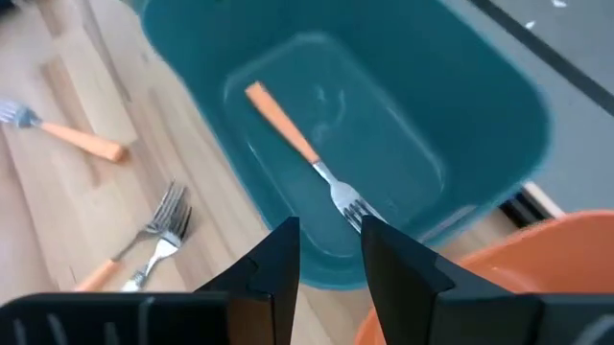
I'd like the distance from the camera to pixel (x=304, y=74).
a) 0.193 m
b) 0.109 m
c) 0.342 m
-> c)
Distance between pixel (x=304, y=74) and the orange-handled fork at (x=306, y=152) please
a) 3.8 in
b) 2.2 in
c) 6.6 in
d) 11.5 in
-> a)
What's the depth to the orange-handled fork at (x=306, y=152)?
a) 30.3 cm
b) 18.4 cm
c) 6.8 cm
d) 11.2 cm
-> a)
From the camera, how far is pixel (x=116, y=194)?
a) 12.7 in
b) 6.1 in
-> a)
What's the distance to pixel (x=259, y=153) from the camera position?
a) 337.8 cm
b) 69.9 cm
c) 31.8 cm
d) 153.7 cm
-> c)
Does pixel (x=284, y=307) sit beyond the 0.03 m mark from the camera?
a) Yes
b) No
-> a)
